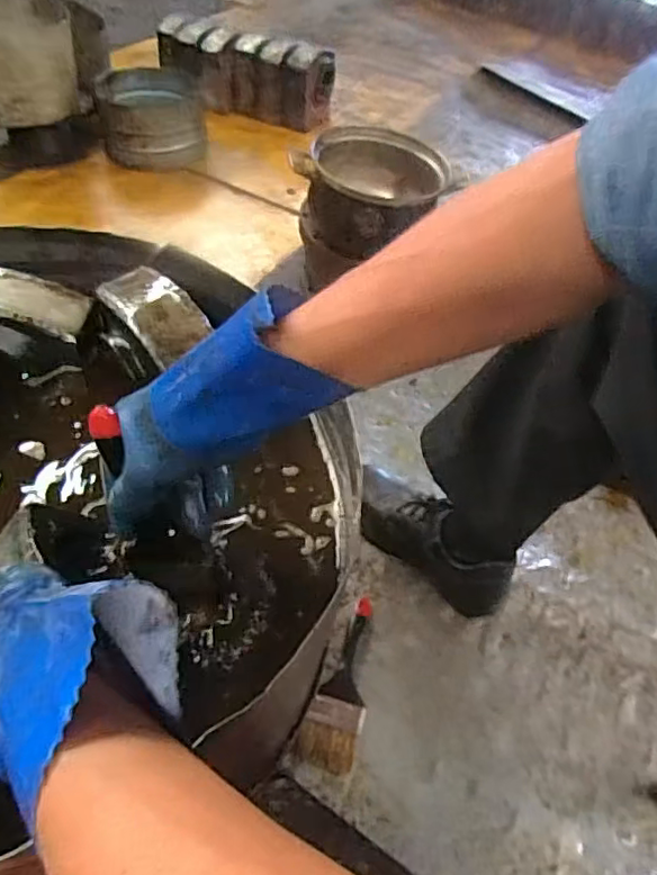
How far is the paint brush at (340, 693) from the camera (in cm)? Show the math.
Edge pixels: (365, 596), (320, 768)
Real size parallel to the image plane ≈ 21.0 cm
Apparent size = √((365 − 320)² + (768 − 596)²) = 178 px
Focal length ≈ 650 px
Depth = focal length × real size ÷ apparent size = 650 × 21.0 ÷ 178 = 76.7 cm
